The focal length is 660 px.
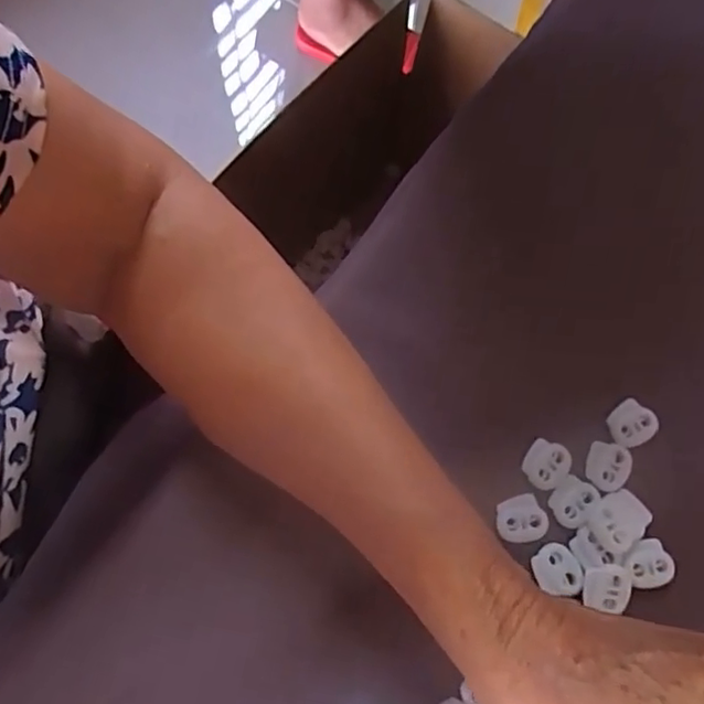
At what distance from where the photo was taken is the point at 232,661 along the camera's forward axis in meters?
0.277

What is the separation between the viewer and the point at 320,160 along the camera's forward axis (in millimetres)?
664

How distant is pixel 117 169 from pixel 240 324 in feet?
0.265

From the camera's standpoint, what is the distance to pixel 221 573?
0.289 metres

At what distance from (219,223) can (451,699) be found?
0.712ft

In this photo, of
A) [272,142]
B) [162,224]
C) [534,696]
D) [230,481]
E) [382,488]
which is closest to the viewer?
[534,696]

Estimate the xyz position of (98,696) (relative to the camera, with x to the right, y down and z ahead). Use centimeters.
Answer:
(-10.5, 14.2, 27.2)

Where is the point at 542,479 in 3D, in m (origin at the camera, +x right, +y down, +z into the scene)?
(0.085, 0.057, 0.295)

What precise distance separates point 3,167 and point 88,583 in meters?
0.182

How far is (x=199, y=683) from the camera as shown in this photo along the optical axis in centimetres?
27.3

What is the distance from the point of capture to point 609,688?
19.3 centimetres

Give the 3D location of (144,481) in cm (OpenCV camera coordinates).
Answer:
(-10.0, 6.2, 31.5)

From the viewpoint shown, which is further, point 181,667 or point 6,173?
point 181,667

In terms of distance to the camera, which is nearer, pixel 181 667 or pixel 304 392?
pixel 304 392

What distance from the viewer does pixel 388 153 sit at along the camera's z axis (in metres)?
0.655

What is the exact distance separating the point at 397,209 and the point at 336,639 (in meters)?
0.211

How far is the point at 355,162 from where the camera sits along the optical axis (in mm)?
663

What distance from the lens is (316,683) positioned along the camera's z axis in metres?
0.271

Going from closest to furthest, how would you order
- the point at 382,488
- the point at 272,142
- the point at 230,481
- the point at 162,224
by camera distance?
the point at 382,488
the point at 162,224
the point at 230,481
the point at 272,142

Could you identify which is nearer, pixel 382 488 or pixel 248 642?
pixel 382 488

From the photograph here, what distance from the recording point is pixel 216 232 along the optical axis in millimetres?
271

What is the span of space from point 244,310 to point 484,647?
14.5 centimetres

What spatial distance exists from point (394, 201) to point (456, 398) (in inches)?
4.33
